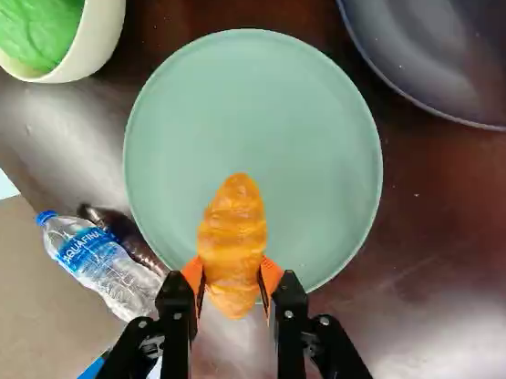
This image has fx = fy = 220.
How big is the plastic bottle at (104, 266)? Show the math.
True size ≈ 20.5 cm
Opposite edges: (43, 212), (154, 310)
Apparent size = sqrt((154 - 43)^2 + (310 - 212)^2) = 148 px
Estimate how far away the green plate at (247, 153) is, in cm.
20.9
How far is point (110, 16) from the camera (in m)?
0.188
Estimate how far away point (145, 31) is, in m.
0.216
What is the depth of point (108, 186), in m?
0.292
